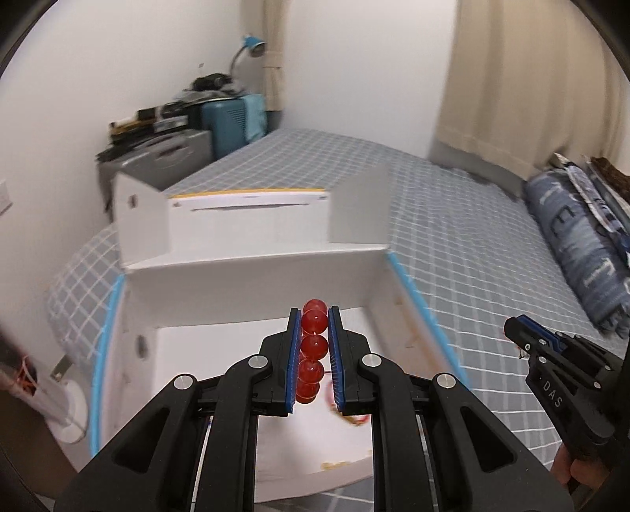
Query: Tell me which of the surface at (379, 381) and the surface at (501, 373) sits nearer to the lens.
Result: The surface at (379, 381).
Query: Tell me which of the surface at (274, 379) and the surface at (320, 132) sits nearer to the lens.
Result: The surface at (274, 379).
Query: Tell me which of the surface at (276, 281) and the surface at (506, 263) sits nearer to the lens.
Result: The surface at (276, 281).
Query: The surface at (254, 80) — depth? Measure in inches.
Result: 40.9 in.
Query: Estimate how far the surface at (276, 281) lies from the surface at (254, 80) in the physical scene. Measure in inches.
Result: 50.6 in.
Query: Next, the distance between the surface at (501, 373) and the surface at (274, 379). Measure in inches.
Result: 16.8 in.
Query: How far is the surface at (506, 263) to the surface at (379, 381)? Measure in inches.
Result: 30.2 in.
